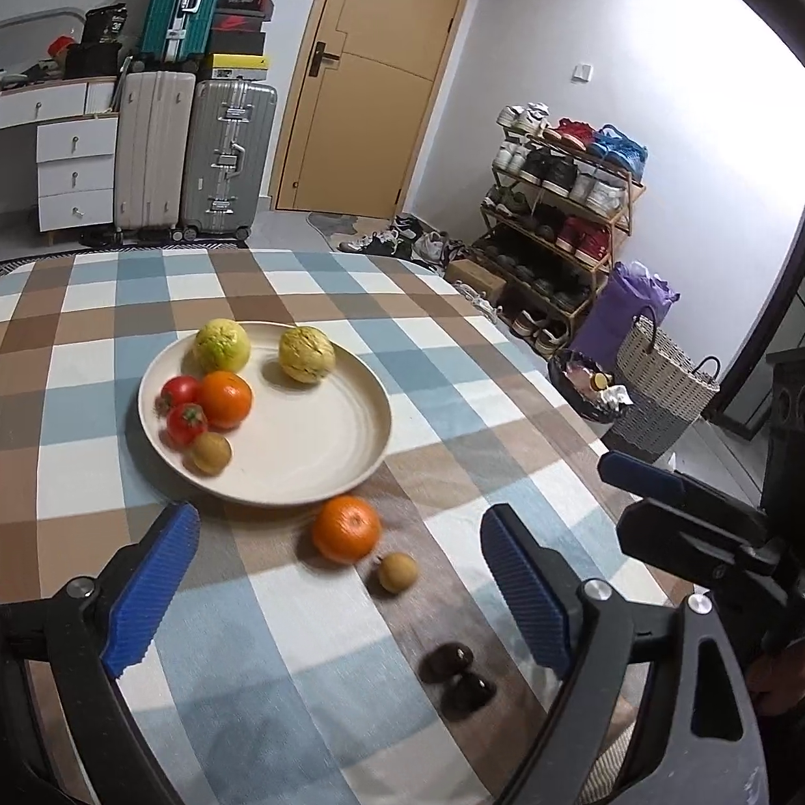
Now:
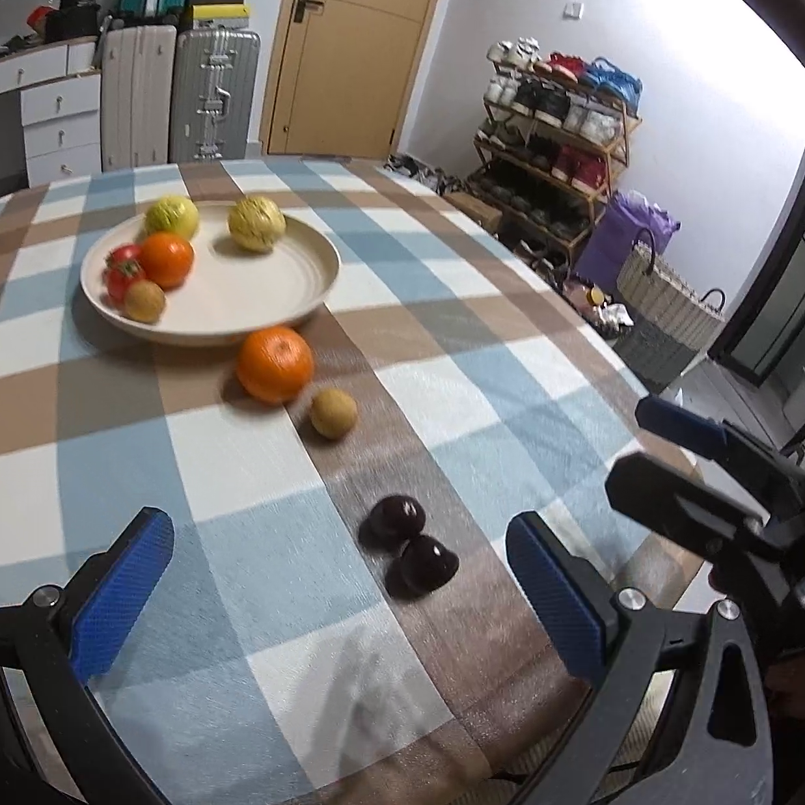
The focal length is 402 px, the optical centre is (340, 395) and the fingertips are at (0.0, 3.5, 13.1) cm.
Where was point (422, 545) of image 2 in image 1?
[471, 680]
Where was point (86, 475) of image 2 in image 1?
[180, 632]
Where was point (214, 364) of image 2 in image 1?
[284, 520]
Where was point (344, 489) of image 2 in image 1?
[407, 635]
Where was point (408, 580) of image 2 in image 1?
[459, 704]
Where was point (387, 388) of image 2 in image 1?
[436, 538]
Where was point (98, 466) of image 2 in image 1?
[191, 624]
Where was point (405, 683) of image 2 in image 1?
[456, 779]
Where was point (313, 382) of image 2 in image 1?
[377, 542]
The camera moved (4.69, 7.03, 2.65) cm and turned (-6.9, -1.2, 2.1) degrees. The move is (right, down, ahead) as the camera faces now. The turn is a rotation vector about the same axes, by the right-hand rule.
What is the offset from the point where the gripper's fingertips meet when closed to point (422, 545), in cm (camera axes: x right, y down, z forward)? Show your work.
Match in image 1: (471, 680)
Lens distortion: too large to triangulate
Estimated depth ~ 15.9 cm
Right of the camera ~ 3.5 cm
Down from the camera ~ 6.4 cm
Offset = (right, down, depth) - fingertips = (3.5, 6.4, 15.9) - (0.0, 3.5, 13.1) = (3.5, 2.9, 2.8) cm
Would the fingertips close on that exact spot? no
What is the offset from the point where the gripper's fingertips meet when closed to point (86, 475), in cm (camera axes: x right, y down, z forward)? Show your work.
Match in image 1: (180, 632)
Lens distortion: too large to triangulate
Estimated depth ~ 16.6 cm
Right of the camera ~ -12.5 cm
Down from the camera ~ 4.0 cm
Offset = (right, down, depth) - fingertips = (-12.5, 4.0, 16.6) - (0.0, 3.5, 13.1) = (-12.5, 0.5, 3.5) cm
Would the fingertips close on that exact spot? no
